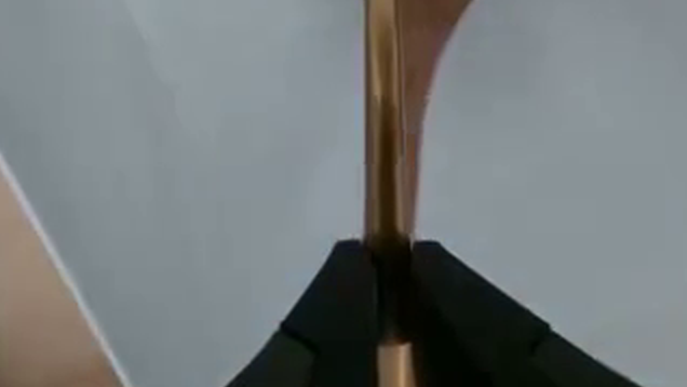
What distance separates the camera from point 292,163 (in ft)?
0.641

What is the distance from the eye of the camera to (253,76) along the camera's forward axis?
0.187 meters

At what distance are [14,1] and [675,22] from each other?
0.174 metres

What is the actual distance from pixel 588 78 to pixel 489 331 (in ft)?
0.419

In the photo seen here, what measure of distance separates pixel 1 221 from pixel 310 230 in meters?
0.092

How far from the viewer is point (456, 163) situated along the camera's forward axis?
194mm

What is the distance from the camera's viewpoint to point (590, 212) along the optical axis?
197 mm

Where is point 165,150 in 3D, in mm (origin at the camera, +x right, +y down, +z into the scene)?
(-50, -12, 195)

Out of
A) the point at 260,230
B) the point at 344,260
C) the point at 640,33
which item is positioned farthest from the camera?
the point at 260,230

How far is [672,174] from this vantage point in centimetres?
19.3

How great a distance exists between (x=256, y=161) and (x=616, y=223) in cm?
10.3

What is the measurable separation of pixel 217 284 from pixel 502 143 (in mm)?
92

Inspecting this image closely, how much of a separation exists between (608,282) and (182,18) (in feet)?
0.461

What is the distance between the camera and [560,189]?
0.641 ft

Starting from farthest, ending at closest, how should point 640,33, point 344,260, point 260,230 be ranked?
point 260,230
point 640,33
point 344,260

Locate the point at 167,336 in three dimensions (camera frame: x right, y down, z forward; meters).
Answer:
(-0.054, 0.043, 0.215)

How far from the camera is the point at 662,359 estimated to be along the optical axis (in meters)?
0.213

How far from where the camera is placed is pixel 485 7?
7.06 inches

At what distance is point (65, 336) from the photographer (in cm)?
21.6

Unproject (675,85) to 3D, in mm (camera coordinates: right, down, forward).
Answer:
(87, -29, 184)

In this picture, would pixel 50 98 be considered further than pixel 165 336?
No

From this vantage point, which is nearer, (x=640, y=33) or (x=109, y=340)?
(x=640, y=33)
